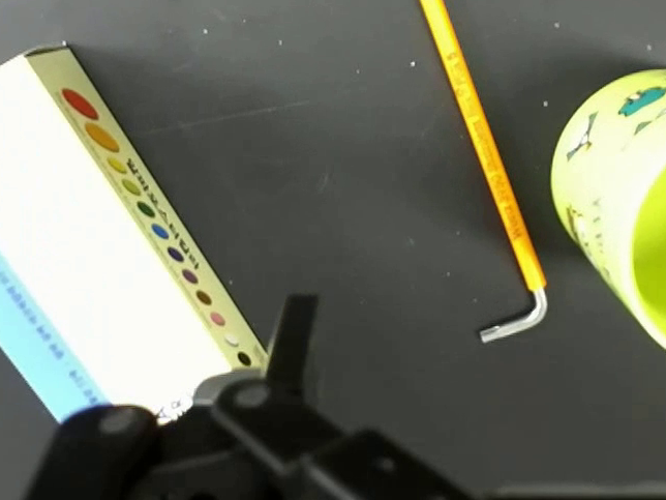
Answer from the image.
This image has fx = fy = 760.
How far does point 462,277 sit from the orange-sleeved hex key at 482,138, in mm? Return JSON.
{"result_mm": 63}

Could you tell me how far apart point 340,8 and point 537,244 really are, in mm? Return JSON.
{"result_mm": 128}

If I'm looking through this camera, how far away is the white-topped box at 73,241, in mm? Return JSON.
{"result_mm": 284}

How far does the camera sit from point 604,125, in mm? Return JSON.
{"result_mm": 266}

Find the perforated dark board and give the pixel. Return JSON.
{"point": null}

